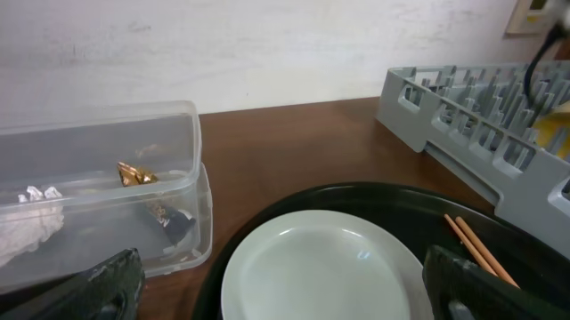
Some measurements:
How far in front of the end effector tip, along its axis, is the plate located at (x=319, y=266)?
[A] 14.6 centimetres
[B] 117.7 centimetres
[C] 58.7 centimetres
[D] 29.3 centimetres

[A] 14.6 centimetres

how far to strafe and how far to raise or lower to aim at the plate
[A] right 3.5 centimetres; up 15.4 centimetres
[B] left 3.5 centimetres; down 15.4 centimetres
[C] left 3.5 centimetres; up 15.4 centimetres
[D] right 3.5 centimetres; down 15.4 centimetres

[D] right 3.5 centimetres; down 15.4 centimetres

